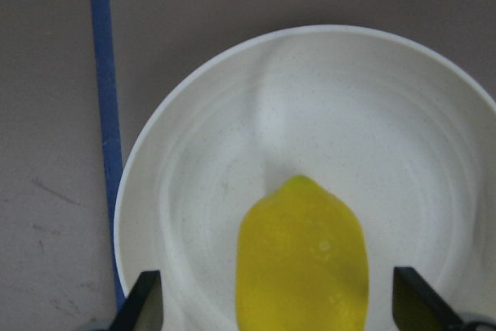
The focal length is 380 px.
Operator: If you stood in front of the camera looking at it, would the plate at pixel column 358, row 109 be on your left?
1. yes
2. no
Robot: 1
Operator: If the plate at pixel column 358, row 109 slid sideways at a constant speed, which way, left or right, would get it out of the photo sooner?
1. left
2. right
Robot: 2
